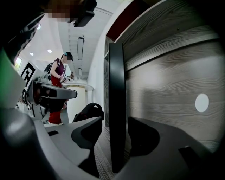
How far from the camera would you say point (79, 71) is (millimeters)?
approximately 3227 mm
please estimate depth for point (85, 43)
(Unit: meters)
approximately 1.620 m
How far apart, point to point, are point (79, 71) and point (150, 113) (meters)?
approximately 4.184 m
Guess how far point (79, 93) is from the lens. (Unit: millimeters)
approximately 784 mm
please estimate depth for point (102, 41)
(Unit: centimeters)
approximately 101.2 cm
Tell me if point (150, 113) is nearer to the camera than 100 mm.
no
